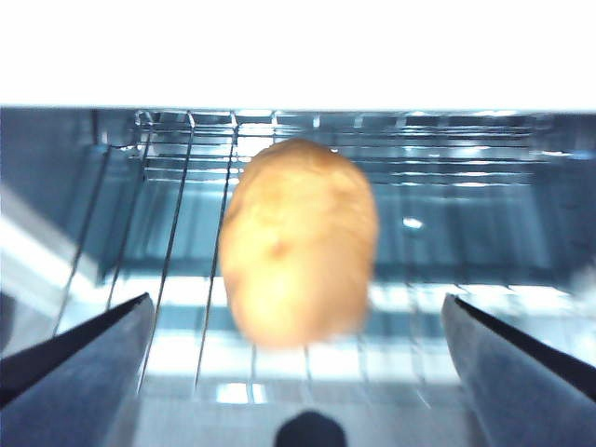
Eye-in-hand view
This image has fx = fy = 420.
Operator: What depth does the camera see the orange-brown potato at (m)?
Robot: 0.151 m.
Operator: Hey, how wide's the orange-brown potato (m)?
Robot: 0.061 m.
